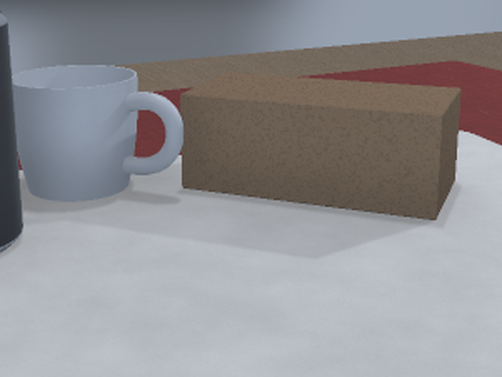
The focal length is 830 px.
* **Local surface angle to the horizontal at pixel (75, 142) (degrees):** 85°
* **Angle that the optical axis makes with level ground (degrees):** 19°
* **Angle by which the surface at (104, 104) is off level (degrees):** 89°
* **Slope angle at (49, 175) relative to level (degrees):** 80°
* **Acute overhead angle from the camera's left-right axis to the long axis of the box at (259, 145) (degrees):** 21°
